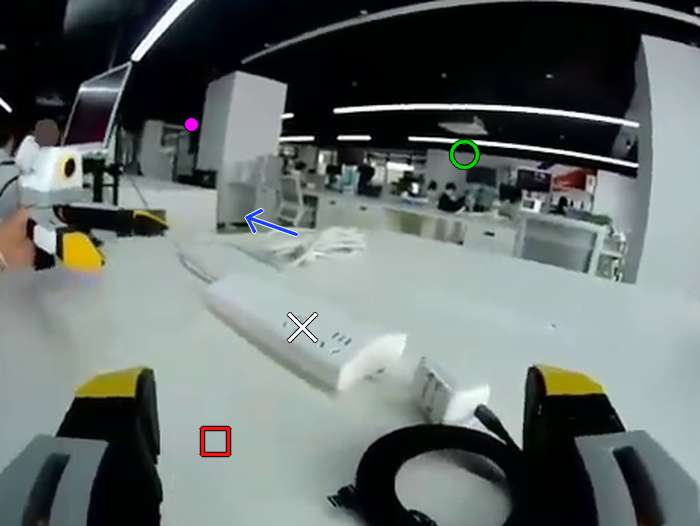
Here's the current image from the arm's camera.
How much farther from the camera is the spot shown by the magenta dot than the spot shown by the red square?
Behind the spot shown by the red square, at a greater camera distance, sits the spot shown by the magenta dot, by 15 ft.

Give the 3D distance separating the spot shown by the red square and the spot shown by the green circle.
The actual distance between the spot shown by the red square and the spot shown by the green circle is close to 19 ft.

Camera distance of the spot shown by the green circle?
The spot shown by the green circle has a depth from the camera of 17 ft.

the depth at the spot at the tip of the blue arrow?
From the viewpoint of this photo, the spot at the tip of the blue arrow is 15 ft away.

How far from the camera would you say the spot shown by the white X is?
Seen from the camera, the spot shown by the white X lies at a depth of 1 ft.

